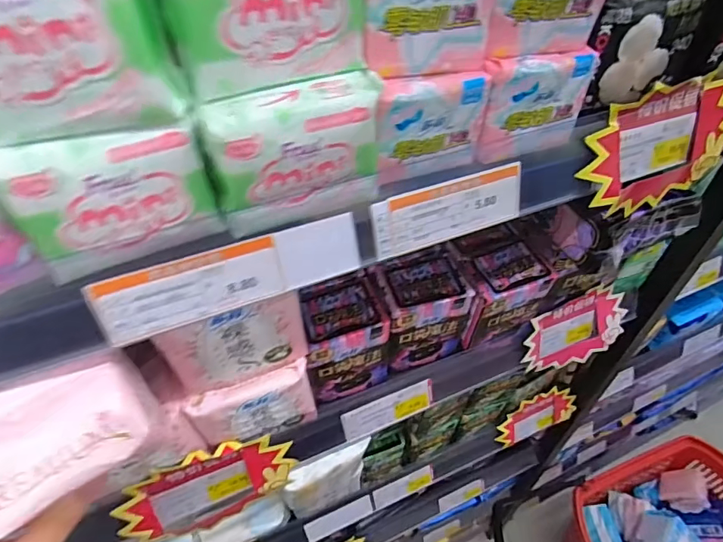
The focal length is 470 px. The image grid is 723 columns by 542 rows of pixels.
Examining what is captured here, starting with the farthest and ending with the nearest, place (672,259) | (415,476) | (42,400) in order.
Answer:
(415,476) → (672,259) → (42,400)

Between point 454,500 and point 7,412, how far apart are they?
85.2cm

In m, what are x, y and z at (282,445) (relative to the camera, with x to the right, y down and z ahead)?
(-0.072, 0.160, 0.438)

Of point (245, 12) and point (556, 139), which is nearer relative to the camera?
point (245, 12)

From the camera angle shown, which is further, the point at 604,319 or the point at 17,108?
the point at 604,319

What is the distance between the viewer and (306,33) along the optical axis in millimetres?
218

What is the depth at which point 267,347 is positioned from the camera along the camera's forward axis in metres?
0.35

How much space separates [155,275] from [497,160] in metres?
0.22

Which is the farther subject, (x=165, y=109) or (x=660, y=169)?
(x=660, y=169)

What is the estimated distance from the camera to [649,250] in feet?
1.68

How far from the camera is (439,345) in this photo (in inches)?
18.97

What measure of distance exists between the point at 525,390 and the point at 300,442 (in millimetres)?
390

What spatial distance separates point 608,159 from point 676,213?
0.14m

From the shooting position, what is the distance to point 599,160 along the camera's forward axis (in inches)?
12.76

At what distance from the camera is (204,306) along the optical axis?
0.885ft

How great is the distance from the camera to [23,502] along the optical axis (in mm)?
237

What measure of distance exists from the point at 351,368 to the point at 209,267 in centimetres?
21.2

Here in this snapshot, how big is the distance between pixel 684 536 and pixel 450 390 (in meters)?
1.07

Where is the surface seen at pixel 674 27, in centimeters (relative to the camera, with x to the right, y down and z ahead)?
(20.7, -16.1, 30.2)

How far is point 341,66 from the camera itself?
0.24 m

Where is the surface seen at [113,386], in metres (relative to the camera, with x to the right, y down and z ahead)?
(-0.130, 0.061, 0.256)

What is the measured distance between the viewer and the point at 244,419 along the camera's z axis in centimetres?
39.3

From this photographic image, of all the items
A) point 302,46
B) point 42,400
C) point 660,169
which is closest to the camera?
point 302,46
